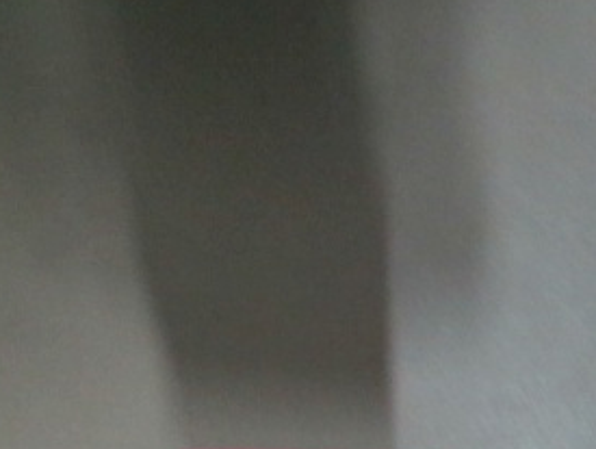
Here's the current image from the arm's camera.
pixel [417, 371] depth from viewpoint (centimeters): 25
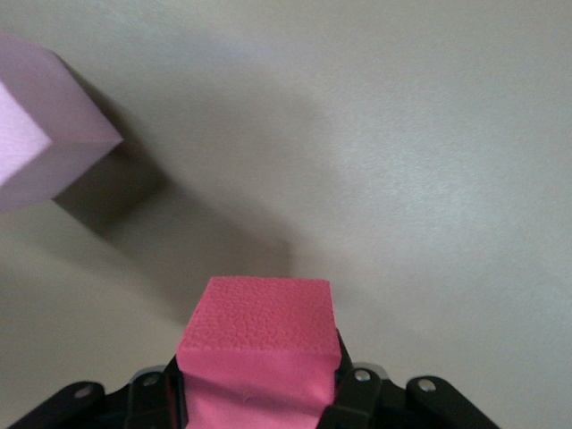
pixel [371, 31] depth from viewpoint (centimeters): 18
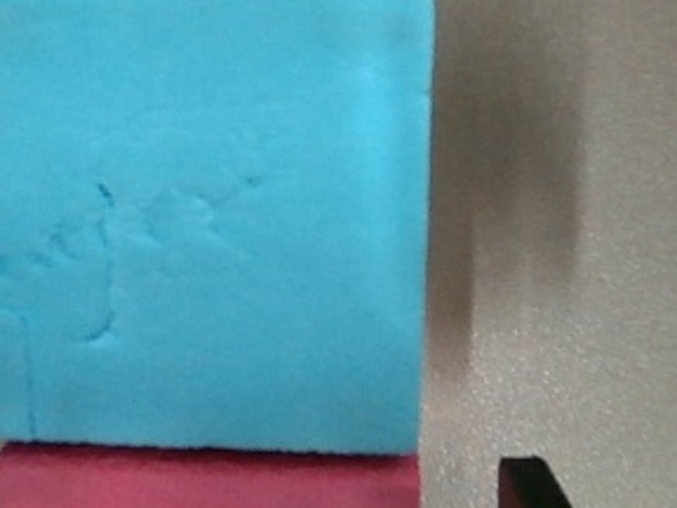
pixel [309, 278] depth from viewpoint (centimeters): 12
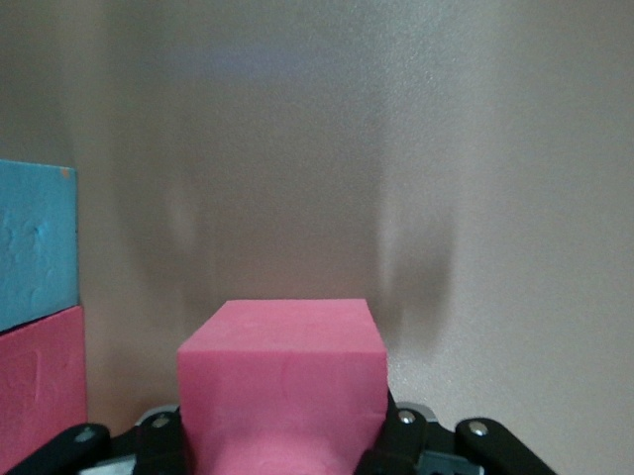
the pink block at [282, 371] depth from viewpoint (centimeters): 10
